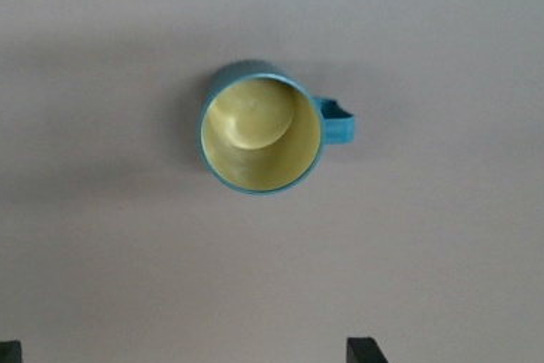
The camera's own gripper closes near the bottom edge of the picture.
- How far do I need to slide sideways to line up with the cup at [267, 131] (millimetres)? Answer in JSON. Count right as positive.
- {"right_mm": 51}
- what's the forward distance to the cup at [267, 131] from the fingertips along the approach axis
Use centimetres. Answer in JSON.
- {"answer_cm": 29.4}
